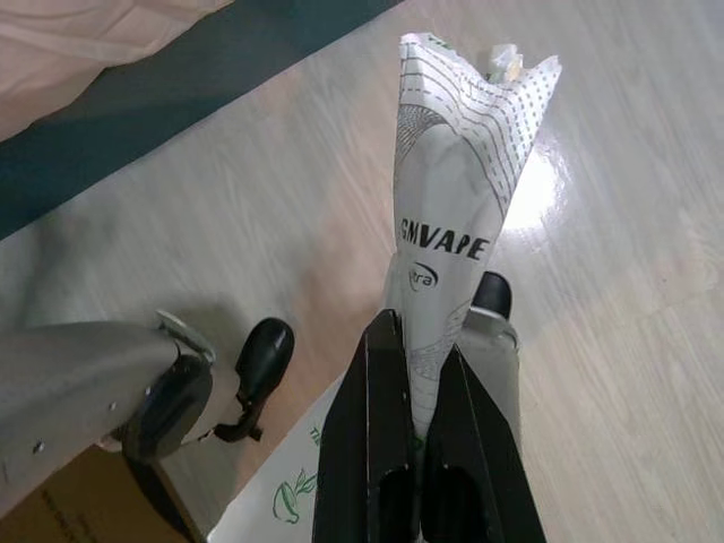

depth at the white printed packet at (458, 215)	7 cm
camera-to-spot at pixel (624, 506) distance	61 cm
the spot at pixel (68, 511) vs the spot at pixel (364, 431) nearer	the spot at pixel (364, 431)
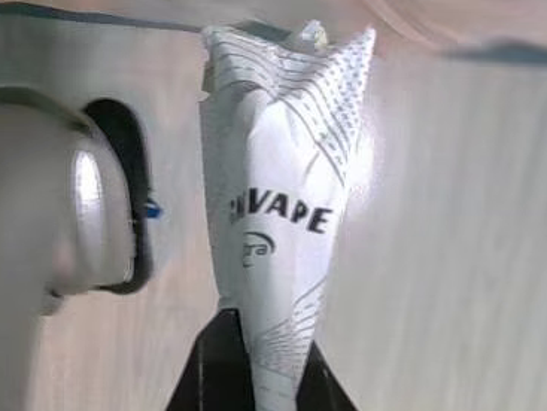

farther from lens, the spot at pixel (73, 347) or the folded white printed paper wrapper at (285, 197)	the spot at pixel (73, 347)
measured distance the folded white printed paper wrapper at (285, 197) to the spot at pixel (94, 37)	53 cm
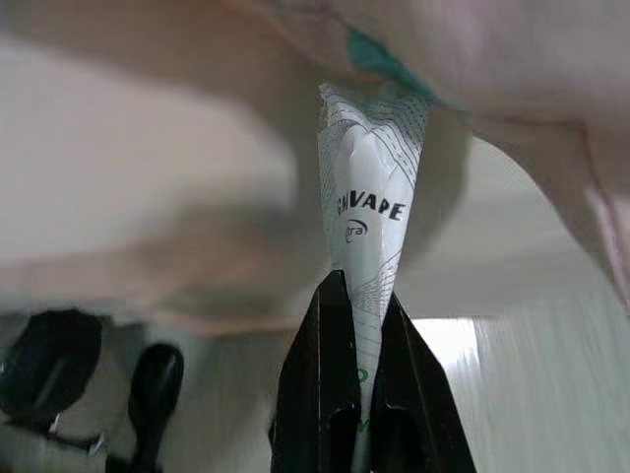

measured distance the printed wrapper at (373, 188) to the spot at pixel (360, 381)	4 cm
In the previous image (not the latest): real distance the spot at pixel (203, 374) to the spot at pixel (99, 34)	54 cm
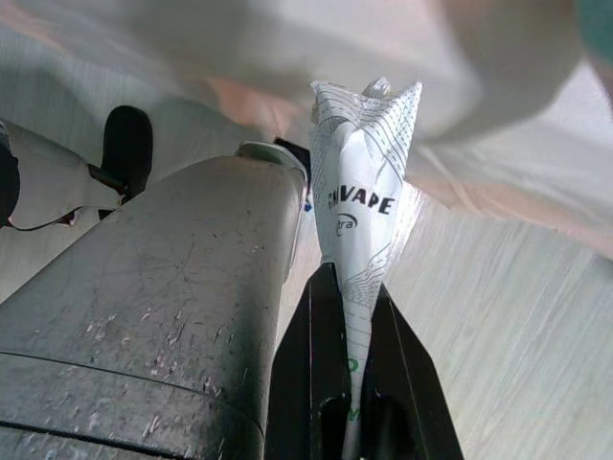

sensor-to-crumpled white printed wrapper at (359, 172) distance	8 cm
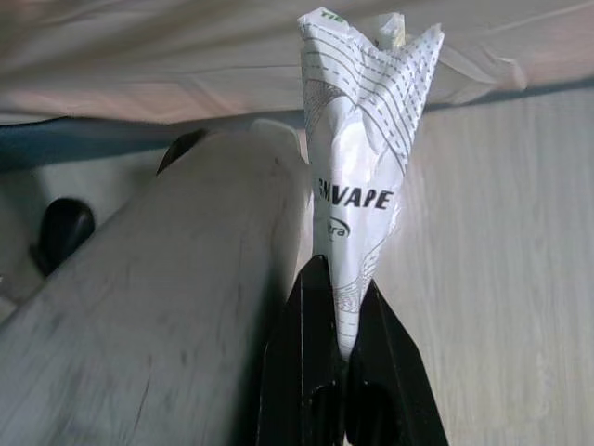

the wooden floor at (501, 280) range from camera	60 cm
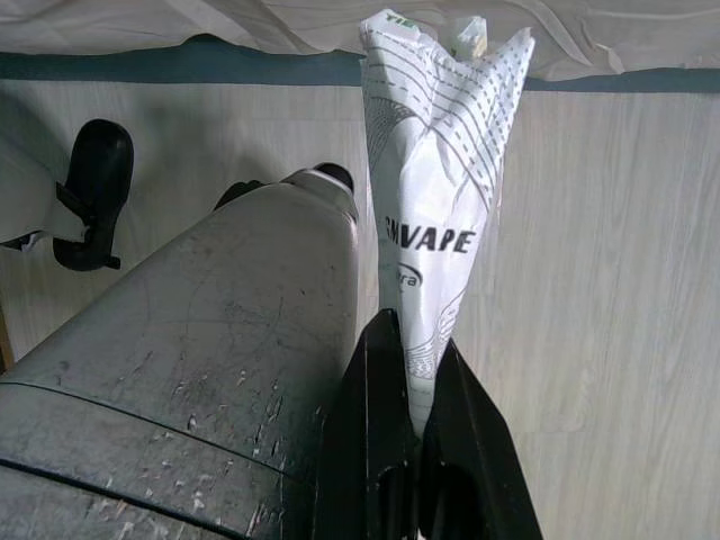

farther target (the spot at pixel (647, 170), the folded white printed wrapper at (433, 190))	the spot at pixel (647, 170)
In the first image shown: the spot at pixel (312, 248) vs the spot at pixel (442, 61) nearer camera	the spot at pixel (442, 61)
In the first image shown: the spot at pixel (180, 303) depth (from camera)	70 cm
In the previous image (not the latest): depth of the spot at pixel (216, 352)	8 cm
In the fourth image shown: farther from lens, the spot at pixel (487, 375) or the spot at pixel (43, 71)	the spot at pixel (487, 375)
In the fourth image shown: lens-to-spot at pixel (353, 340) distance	7 cm
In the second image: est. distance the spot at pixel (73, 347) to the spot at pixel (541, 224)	50 cm
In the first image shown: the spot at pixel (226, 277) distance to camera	68 cm
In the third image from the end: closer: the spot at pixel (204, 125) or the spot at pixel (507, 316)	the spot at pixel (204, 125)
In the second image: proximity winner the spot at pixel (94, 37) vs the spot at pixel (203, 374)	the spot at pixel (203, 374)
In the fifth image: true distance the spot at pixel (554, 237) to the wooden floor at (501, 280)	10 cm
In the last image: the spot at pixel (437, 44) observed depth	7 cm
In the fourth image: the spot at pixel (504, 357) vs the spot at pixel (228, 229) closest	the spot at pixel (228, 229)
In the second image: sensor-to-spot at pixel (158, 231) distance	60 cm
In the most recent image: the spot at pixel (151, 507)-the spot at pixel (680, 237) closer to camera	the spot at pixel (151, 507)
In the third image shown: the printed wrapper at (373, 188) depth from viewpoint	8 cm
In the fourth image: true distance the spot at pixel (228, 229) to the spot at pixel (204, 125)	49 cm
